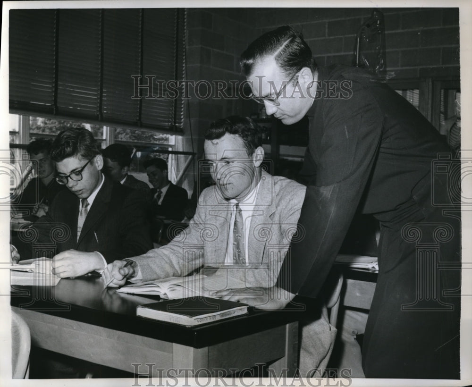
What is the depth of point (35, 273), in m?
1.657
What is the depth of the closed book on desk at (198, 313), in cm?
116.6
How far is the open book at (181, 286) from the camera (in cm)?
142.2
